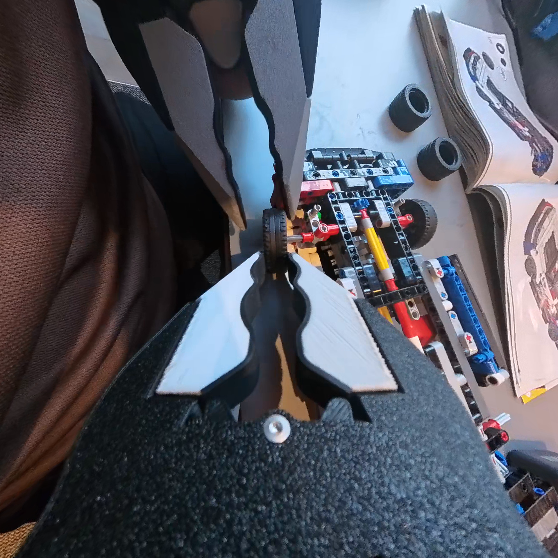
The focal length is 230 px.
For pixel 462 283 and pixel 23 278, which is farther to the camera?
pixel 462 283

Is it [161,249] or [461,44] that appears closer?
[161,249]

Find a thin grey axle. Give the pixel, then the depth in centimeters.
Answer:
(294, 238), 16.0 centimeters

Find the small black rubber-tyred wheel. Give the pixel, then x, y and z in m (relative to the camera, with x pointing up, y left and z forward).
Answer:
(274,238), at (0.024, 0.003, 0.139)

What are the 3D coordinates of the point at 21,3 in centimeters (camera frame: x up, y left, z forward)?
(11.3, 10.5, 9.6)

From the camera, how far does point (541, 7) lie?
1.213 ft

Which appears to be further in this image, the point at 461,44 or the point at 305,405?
the point at 461,44

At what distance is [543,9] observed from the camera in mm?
368

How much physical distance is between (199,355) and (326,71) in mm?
314

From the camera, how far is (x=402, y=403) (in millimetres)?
61

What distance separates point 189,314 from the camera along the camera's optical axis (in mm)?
89

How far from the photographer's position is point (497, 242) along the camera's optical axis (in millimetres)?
276

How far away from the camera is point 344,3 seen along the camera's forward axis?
0.28m

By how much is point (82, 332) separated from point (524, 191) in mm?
448

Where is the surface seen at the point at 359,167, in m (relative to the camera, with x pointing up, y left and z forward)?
(0.087, -0.063, 0.183)

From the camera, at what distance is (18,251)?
92mm

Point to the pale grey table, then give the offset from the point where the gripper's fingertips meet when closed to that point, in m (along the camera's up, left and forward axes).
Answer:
[356,90], offset (0.196, -0.087, 0.108)

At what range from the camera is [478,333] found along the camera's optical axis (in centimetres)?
16.6

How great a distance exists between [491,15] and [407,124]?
0.35 metres

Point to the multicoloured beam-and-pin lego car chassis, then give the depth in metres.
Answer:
(374,241), 0.168 metres

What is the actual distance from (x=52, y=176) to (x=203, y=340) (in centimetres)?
10.8
